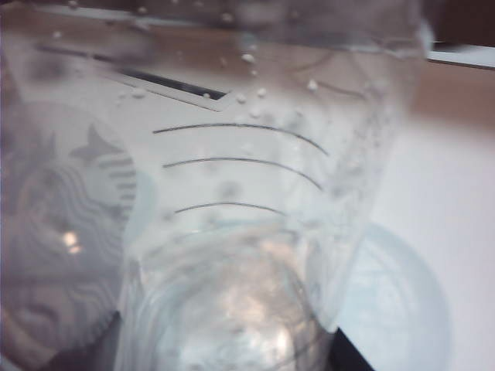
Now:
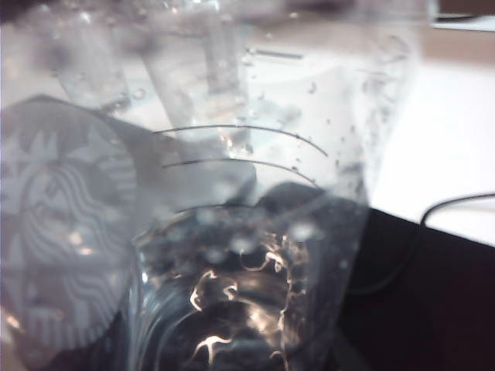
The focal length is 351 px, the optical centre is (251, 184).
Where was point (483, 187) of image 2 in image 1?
out of view
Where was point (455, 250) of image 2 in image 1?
out of view
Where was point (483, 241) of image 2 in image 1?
out of view
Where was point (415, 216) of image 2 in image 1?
out of view
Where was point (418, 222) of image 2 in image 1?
out of view
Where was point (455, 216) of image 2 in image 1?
out of view
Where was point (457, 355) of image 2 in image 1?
out of view
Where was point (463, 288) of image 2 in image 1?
out of view
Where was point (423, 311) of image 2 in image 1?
out of view
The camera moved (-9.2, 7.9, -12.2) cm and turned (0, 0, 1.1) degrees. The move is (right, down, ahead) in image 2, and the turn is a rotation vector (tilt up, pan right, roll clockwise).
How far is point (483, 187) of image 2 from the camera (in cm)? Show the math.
Same point in image 1: out of view, so can't triangulate
Depth ≈ 22.8 cm
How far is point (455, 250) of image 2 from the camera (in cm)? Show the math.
Same point in image 1: out of view, so can't triangulate
Depth ≈ 18.9 cm
